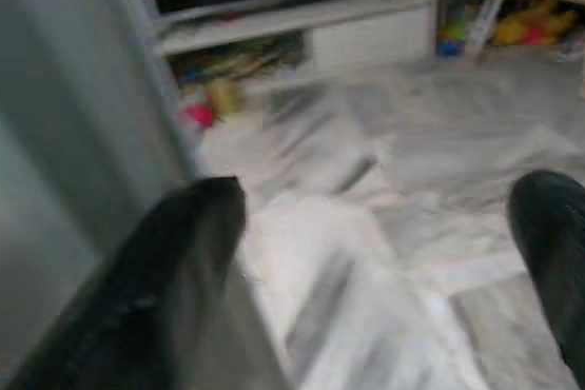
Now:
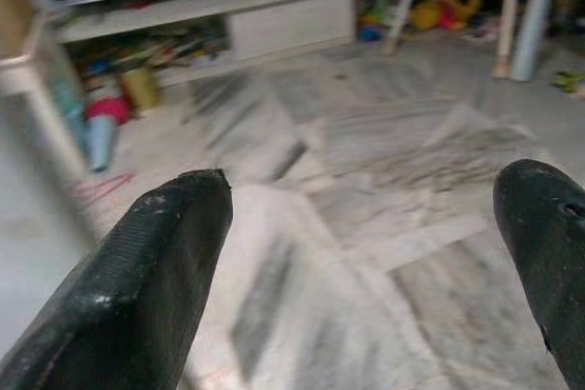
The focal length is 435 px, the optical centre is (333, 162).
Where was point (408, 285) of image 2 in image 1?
[468, 313]
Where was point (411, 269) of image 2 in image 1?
[473, 296]
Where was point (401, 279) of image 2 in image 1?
[460, 306]
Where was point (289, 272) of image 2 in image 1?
[346, 286]
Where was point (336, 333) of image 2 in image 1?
[388, 354]
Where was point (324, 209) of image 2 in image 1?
[387, 226]
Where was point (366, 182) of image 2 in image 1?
[432, 202]
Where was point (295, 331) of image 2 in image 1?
[347, 346]
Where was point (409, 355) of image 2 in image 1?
[463, 388]
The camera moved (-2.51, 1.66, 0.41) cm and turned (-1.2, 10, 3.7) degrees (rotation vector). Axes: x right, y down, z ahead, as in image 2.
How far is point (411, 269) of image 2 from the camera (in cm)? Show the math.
In image 1: (473, 296)
Lens distortion: small
With the camera's turn undone = (473, 296) rotated by (1.2, -10, -3.7) degrees = (400, 274)
Shift in x = 400 − 411 = -11 px
Pixels from centre = 400 − 333 = 67 px
Depth = (focal length × move right − pixels from centre × move ahead) / shift = (435 × (-2.51) − 67 × 0.41) / (-11) = (-1091.85 − 27.47) / (-11) = -1119.32 / (-11) = 101.8 cm
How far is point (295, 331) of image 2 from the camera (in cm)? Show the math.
In image 1: (347, 346)
Lens distortion: small
With the camera's turn undone = (347, 346) rotated by (1.2, -10, -3.7) degrees = (283, 338)
Shift in x = 283 − 295 = -12 px
Pixels from centre = 283 − 333 = -50 px
Depth = (focal length × move right − pixels from centre × move ahead) / shift = (435 × (-2.51) − (-50) × 0.41) / (-12) = (-1091.85 − (-20.5)) / (-12) = -1071.35 / (-12) = 89.3 cm
